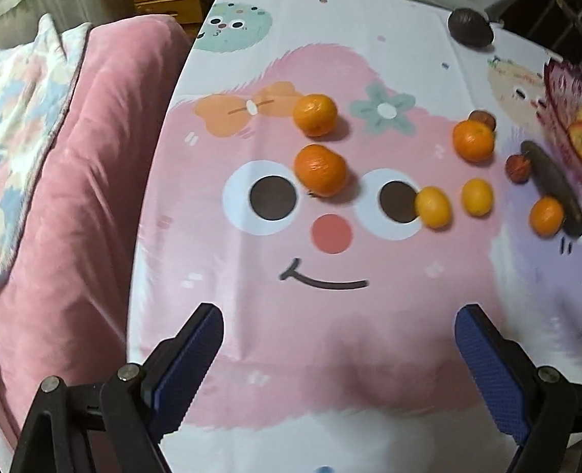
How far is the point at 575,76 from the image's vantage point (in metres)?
0.279

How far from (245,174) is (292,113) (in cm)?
8.0

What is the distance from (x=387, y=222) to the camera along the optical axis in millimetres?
263

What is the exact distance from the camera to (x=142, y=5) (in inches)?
38.82

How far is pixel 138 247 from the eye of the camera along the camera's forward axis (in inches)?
9.91

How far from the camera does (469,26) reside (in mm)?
312

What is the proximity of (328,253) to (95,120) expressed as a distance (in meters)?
0.475

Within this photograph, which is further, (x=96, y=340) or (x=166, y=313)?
(x=96, y=340)

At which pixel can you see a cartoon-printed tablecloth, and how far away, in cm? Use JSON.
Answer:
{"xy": [316, 244], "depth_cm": 25.6}

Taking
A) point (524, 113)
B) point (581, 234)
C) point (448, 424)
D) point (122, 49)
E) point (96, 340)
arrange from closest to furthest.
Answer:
point (448, 424), point (581, 234), point (524, 113), point (96, 340), point (122, 49)

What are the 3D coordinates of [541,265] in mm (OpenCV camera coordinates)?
(260, 34, 252)

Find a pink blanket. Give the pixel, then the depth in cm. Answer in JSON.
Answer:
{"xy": [77, 162], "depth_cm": 42.2}

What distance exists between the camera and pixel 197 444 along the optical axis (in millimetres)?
206

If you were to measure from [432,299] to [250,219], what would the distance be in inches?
6.61

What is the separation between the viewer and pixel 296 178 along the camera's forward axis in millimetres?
272

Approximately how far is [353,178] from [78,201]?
0.418 metres

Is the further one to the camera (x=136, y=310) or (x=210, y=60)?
(x=210, y=60)

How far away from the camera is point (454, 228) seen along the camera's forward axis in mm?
262

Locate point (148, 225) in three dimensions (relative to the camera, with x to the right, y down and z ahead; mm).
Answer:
(-126, -9, 257)
